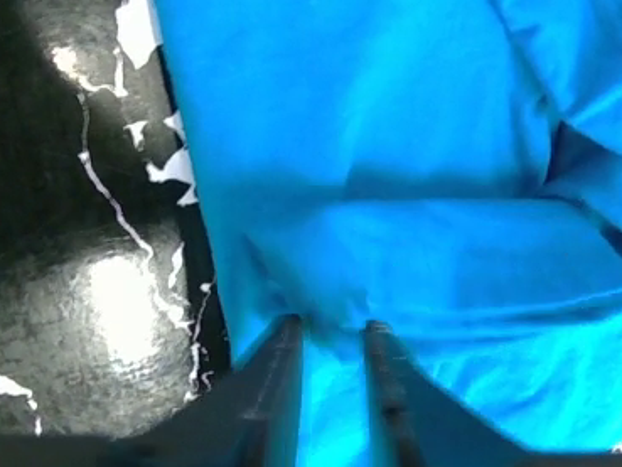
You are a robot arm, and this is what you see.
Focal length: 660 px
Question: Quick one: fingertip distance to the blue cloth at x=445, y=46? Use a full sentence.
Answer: The blue cloth at x=445, y=46 sits 8.8 cm from the gripper's fingertips.

